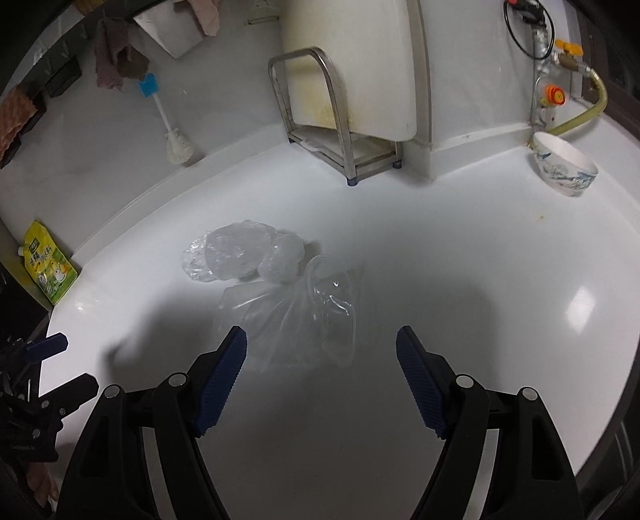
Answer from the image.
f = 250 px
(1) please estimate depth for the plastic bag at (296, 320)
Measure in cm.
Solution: 18 cm
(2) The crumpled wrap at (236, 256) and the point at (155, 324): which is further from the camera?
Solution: the point at (155, 324)
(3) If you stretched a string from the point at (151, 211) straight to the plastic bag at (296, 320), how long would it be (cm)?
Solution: 39 cm
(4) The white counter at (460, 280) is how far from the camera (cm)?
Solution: 17 cm
